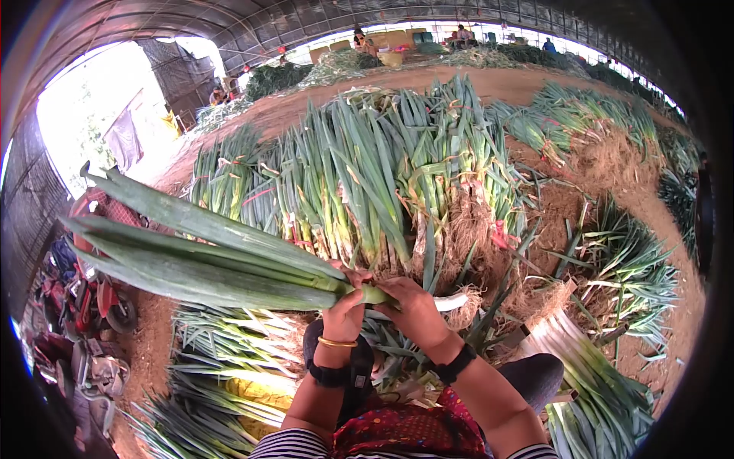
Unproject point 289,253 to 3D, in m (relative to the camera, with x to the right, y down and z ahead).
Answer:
(-0.097, 0.043, 0.321)

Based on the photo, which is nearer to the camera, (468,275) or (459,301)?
(459,301)

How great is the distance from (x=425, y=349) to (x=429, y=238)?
0.523m

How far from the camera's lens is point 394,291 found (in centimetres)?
34.0

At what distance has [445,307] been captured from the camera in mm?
424

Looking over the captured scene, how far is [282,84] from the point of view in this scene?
4.985m

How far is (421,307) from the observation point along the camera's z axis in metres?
0.313

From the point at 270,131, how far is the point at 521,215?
3108mm

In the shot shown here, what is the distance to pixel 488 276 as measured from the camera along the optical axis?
73.3 cm

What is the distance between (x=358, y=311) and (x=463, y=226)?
54.3 centimetres

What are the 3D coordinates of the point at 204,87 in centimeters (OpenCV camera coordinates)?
(-513.6, -454.4, 561.4)

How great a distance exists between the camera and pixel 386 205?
900 mm

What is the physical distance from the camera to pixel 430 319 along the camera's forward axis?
308mm

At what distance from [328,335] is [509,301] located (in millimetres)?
867

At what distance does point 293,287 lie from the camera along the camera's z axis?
301 mm

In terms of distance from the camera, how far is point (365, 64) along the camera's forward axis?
16.519ft

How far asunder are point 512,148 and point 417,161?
1.249 metres

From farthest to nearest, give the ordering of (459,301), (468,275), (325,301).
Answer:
(468,275) > (459,301) > (325,301)

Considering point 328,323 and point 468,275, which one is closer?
point 328,323

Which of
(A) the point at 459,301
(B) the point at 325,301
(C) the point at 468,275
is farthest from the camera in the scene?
(C) the point at 468,275

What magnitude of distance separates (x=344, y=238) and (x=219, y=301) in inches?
27.54

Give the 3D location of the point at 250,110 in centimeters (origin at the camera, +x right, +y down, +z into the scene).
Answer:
(-250.2, -265.2, 461.6)
